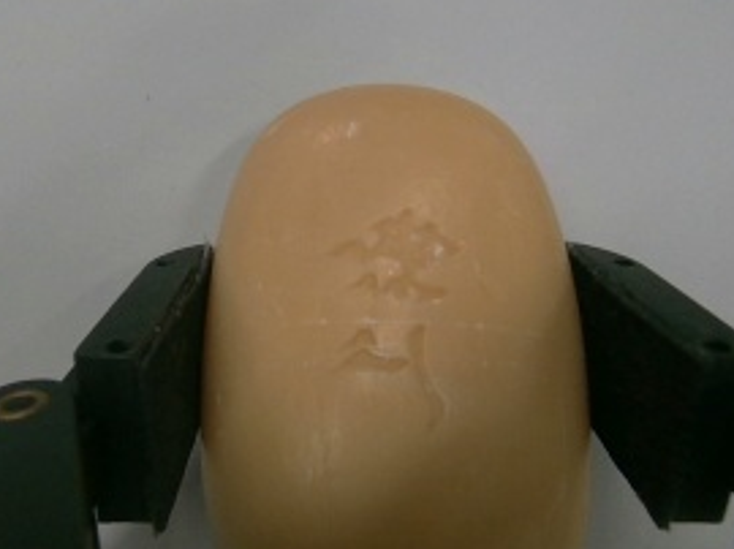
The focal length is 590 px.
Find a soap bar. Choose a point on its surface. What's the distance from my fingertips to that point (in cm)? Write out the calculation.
Where the fingertips would meet: pixel (374, 292), depth ≈ 11.4 cm
Soap bar: pixel (398, 398), depth ≈ 6.9 cm
Ahead = object depth - fingertip depth = 6.9 - 11.4 = -4.5 cm
Right of the fingertips ≈ -0.1 cm
Down from the fingertips ≈ 1.0 cm
Total distance = √(ahead² + right² + down²) = √((-4.5)² + (-0.1)² + 1.0²) = 4.6 cm
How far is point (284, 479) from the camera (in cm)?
6.8
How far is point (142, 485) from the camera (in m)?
0.067
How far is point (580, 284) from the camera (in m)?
0.087
